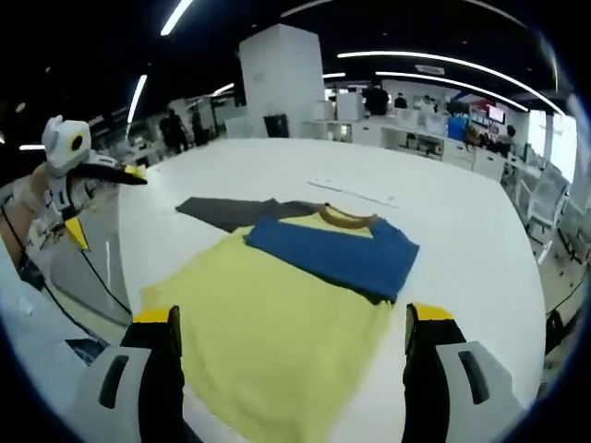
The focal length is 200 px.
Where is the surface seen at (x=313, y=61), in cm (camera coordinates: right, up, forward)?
(38.4, 285.2, 259.0)

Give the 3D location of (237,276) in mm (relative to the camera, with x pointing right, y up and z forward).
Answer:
(-88, -89, 302)

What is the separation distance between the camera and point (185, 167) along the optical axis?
1.062 metres

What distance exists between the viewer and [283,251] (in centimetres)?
34.1

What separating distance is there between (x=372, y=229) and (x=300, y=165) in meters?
0.475

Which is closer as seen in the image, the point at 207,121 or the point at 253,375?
the point at 253,375

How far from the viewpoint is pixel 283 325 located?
0.731 ft

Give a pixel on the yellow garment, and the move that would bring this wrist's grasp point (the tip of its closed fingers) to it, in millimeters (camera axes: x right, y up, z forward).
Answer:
(277, 323), offset (-30, -75, 98)

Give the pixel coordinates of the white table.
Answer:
(462, 230)

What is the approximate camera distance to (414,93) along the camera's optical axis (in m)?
3.990

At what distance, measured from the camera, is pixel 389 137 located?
7.418 feet

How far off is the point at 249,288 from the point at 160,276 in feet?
0.648

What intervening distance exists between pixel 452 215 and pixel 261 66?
135.62 inches

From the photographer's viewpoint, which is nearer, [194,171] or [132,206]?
[132,206]

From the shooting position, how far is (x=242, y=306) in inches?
9.90

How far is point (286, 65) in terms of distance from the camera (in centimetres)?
230.3

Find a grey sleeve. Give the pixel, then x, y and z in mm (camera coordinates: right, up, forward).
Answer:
[227, 212], at (-168, 24, 491)

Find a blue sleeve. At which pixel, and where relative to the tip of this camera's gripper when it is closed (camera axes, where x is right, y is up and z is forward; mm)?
[332,253], offset (58, 2, 197)

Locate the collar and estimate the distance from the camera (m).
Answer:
(349, 218), 0.401 m

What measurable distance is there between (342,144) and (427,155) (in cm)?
324.5

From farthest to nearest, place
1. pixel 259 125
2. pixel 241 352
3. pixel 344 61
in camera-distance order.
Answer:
pixel 344 61
pixel 259 125
pixel 241 352

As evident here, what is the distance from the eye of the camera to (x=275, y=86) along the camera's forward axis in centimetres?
255.4
